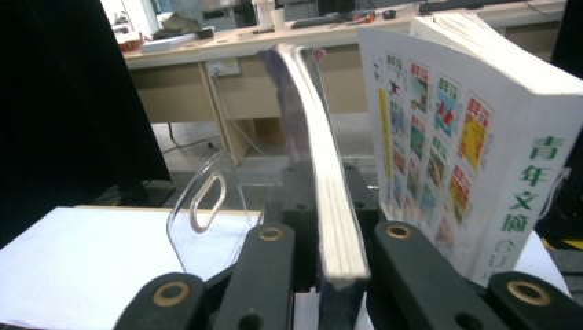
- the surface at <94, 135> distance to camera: 1.44 m
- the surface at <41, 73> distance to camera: 1.30 m
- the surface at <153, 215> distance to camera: 0.52 m
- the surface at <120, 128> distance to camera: 1.50 m
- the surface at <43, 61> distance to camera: 1.30 m
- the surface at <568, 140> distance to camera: 0.10 m
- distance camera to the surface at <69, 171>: 1.47 m
